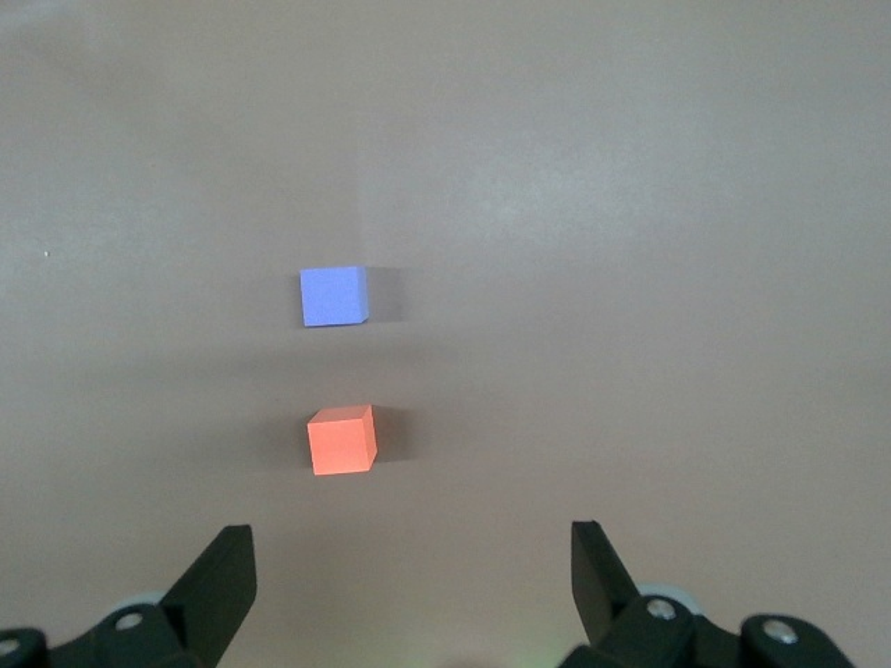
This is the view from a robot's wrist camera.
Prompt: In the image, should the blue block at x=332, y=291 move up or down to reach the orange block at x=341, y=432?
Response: Down.

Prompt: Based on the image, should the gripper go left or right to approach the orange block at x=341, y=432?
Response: Left.

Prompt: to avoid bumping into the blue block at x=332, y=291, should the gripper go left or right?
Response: Right.

